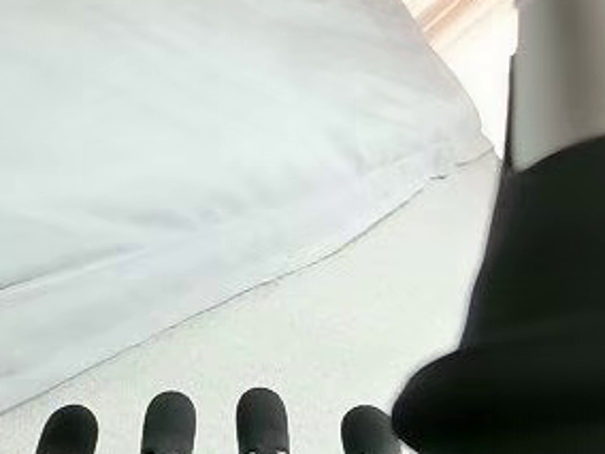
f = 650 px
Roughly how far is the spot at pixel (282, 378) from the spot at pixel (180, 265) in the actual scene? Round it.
They're about 0.06 metres apart.
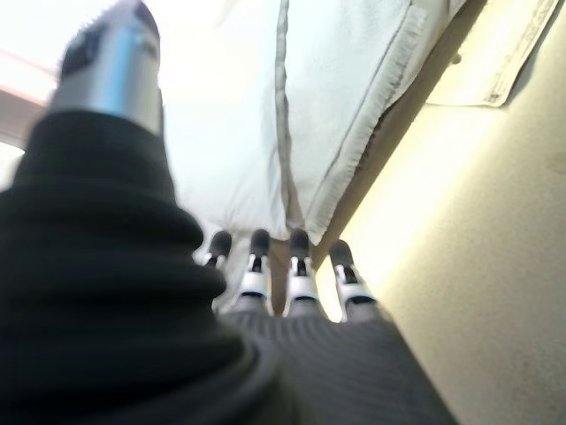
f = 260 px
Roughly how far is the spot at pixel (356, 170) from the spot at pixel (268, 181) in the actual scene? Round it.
They're about 0.21 metres apart.
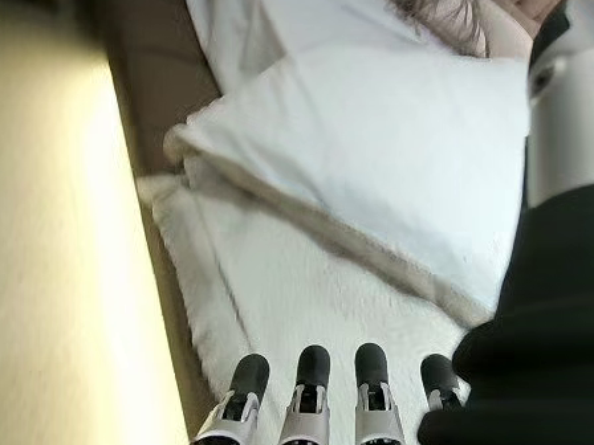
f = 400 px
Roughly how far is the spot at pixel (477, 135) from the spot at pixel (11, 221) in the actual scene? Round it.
They're about 0.67 metres apart.
